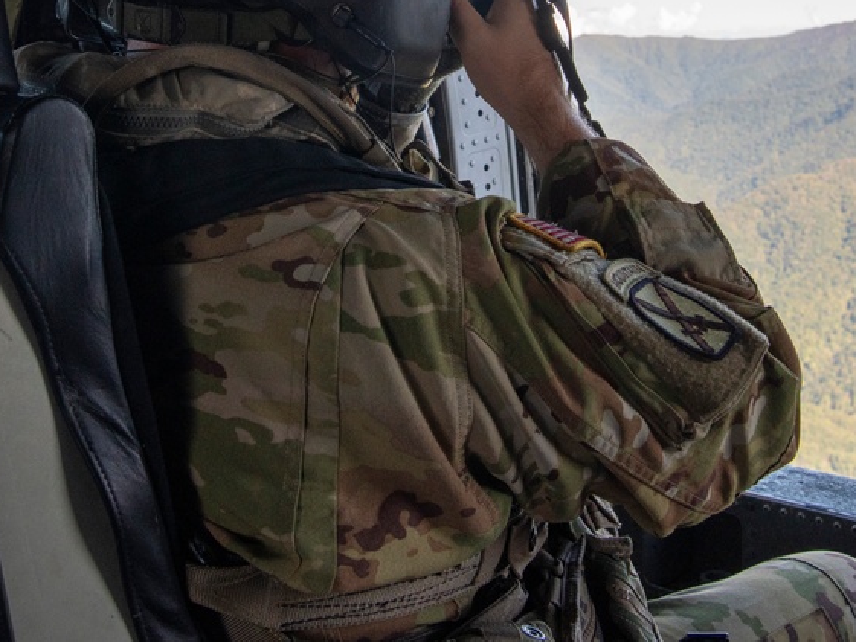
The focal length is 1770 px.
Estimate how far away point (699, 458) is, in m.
1.133
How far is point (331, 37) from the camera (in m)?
1.241
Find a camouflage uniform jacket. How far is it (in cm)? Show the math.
Pixel: (447, 351)
Edge pixels: (136, 290), (795, 418)
Size in pixels = sqrt((795 - 136)**2 + (418 - 290)**2) = 671 px
Actual size ~ 41.8 cm
Distance = focal length * actual size / size in pixels = 1770 * 41.8 / 671 = 110.3 cm
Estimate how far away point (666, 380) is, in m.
1.101
